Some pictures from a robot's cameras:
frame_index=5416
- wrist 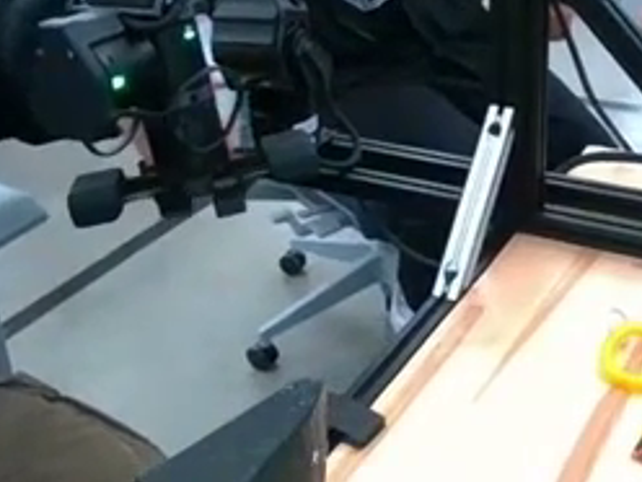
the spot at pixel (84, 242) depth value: 247 centimeters
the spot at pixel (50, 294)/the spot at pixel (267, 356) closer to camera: The spot at pixel (267, 356)
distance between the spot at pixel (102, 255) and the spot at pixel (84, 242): 12 centimeters
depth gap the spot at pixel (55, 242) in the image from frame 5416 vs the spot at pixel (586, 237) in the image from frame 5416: 184 centimeters
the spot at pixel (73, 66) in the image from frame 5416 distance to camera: 53 centimeters
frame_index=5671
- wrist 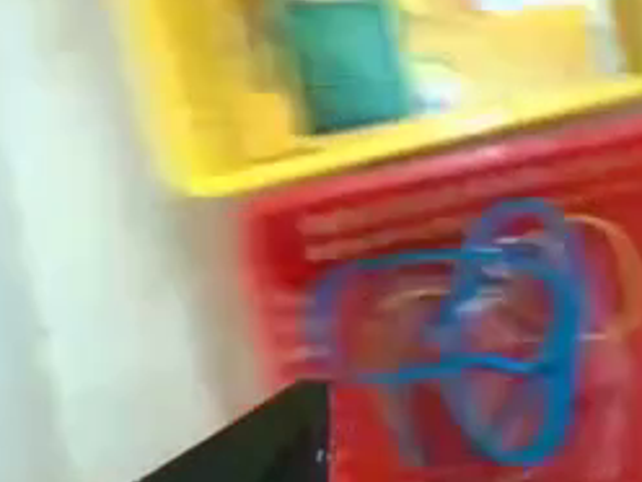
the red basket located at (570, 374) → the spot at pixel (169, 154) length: 12 centimeters
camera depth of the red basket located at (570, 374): 23 centimeters
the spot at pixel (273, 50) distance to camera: 24 centimeters
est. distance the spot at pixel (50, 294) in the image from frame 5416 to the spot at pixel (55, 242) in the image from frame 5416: 29 centimeters
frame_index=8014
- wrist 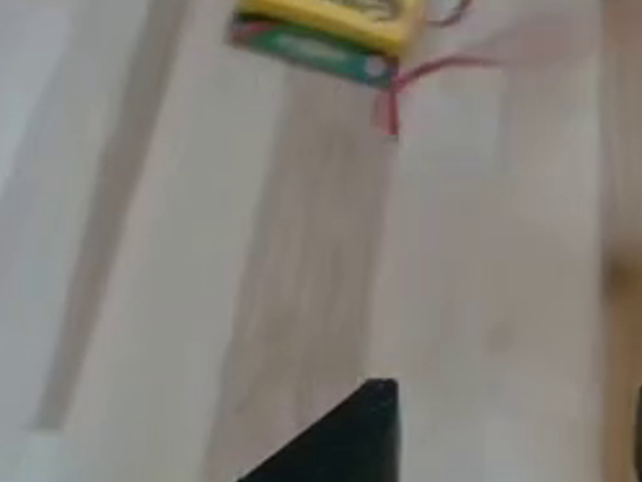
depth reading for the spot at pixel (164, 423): 28 centimeters
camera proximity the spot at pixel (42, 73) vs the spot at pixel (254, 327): The spot at pixel (254, 327)
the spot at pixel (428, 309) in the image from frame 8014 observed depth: 30 centimeters
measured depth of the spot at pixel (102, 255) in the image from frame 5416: 238 centimeters
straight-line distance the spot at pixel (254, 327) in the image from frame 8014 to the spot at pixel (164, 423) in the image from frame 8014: 4 centimeters
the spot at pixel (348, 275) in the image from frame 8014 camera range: 31 centimeters
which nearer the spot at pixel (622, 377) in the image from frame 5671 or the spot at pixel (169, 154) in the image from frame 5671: The spot at pixel (169, 154) in the image from frame 5671
